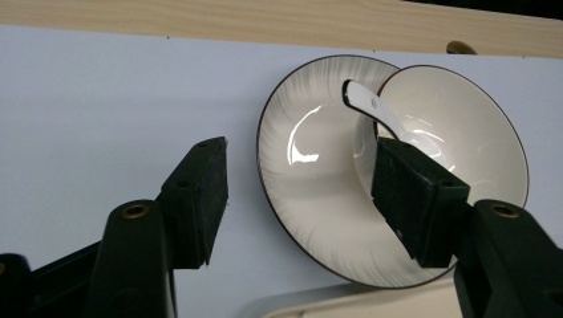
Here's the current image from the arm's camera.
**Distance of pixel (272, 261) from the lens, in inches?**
7.8 inches

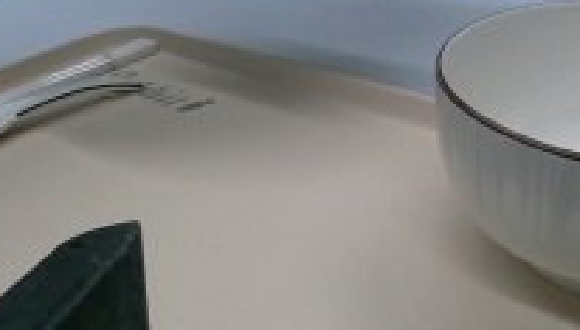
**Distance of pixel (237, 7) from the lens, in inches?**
19.0 inches

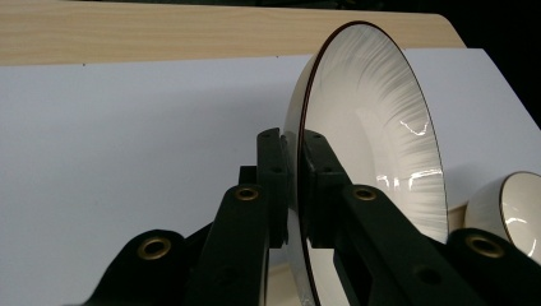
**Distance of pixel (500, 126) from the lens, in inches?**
15.8 inches

